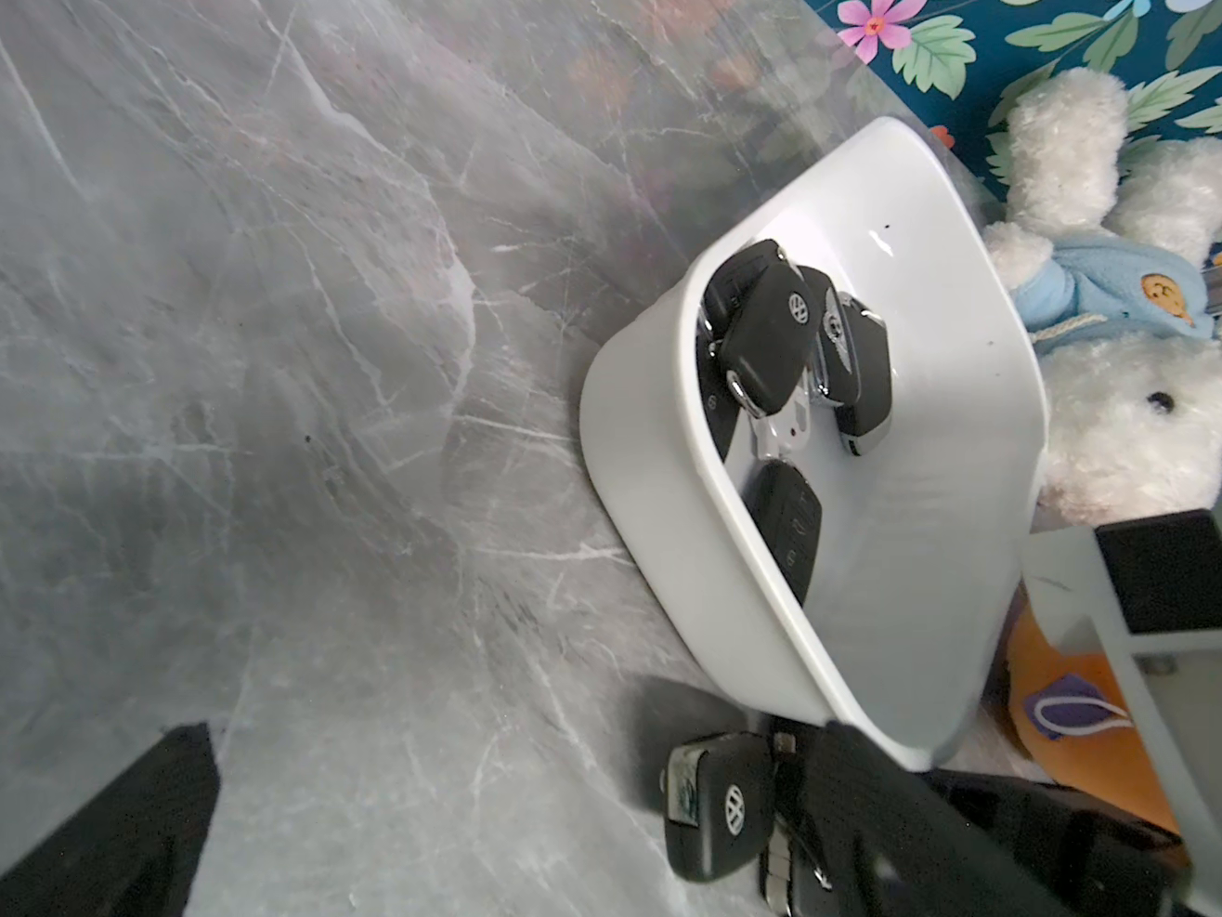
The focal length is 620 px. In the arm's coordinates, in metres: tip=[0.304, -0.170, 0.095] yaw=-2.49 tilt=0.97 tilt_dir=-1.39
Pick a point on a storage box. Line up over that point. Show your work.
Storage box: at (639, 460)
Spot straight below the gripper: (348, 715)
Error right in the image ≈ 0.071 m
Error up in the image ≈ 0.065 m
Image right, in the arm's axes = (cos(yaw), sin(yaw)) = (cos(-2.49), sin(-2.49)) = (-0.795, -0.606)
Image up, in the arm's axes = (-sin(yaw), cos(yaw)) = (0.606, -0.795)
Move = error right · image right + error up · image up = 0.071 · (-0.795, -0.606) + 0.065 · (0.606, -0.795) = (-0.017, -0.095) m
New position = tip + move = (0.304, -0.170) + (-0.017, -0.095) = (0.287, -0.265) m
Distance to move = √((-0.017)² + (-0.095)²) = 0.097 m
Lined up before the move (within 0.02 m)? 0.097 ≥ 0.02, so no
